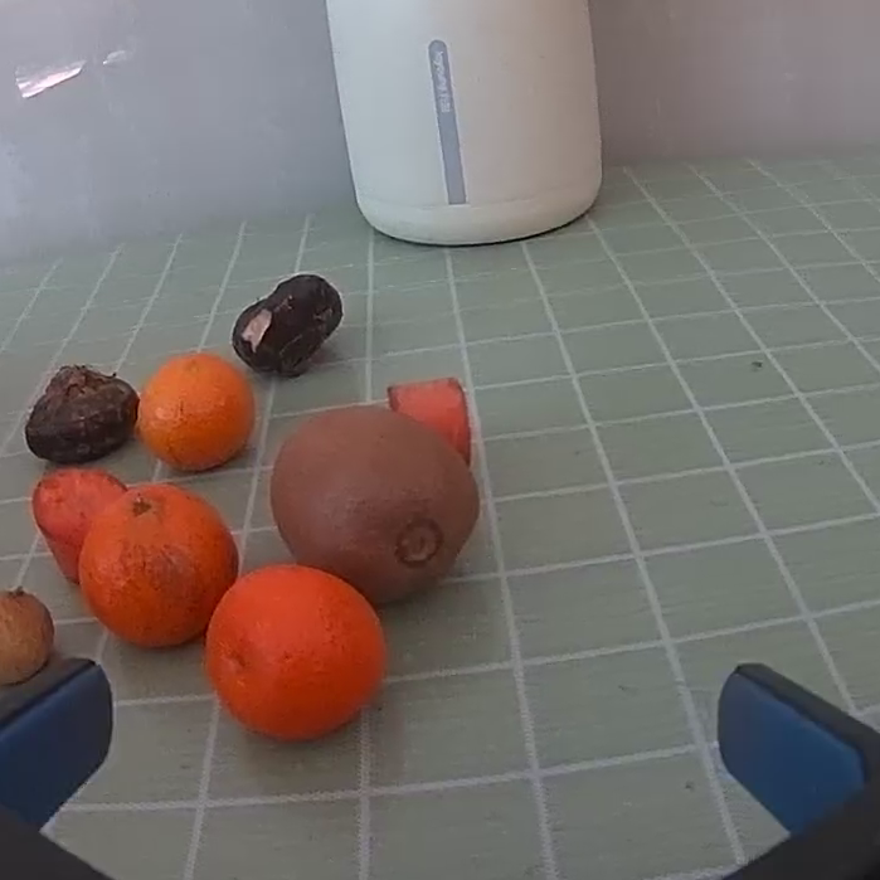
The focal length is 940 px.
Q: What would you say the width of the smaller orange located at (290, 647) is?
A: 3.7 cm
Q: How far apart, point to point, are the smaller orange located at (290, 647) and the brown kiwi located at (374, 499)?
A: 4.4 cm
Q: Where along the depth axis is the brown kiwi located at (374, 499), counting from the camera?
A: 21.4 cm
